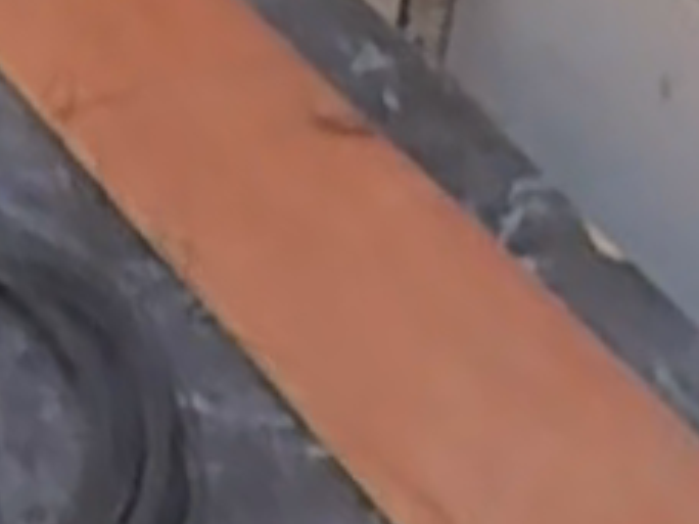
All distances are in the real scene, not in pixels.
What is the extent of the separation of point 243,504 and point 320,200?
15.8 centimetres

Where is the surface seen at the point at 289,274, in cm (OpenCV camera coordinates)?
(-2.6, 0.5, 91.4)

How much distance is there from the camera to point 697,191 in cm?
109.7

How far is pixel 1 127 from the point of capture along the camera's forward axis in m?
0.997

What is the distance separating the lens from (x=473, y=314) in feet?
2.938

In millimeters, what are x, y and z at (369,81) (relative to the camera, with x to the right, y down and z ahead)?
(9, -85, 1002)

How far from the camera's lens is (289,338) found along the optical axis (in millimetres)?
890

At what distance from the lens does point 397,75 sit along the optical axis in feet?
3.278

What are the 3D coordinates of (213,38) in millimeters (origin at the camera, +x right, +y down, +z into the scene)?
(-66, -108, 1031)

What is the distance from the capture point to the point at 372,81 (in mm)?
1002

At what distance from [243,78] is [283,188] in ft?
0.297

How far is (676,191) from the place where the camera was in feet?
3.638

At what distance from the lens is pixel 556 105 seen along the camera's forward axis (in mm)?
1149

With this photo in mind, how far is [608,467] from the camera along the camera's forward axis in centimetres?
84.4
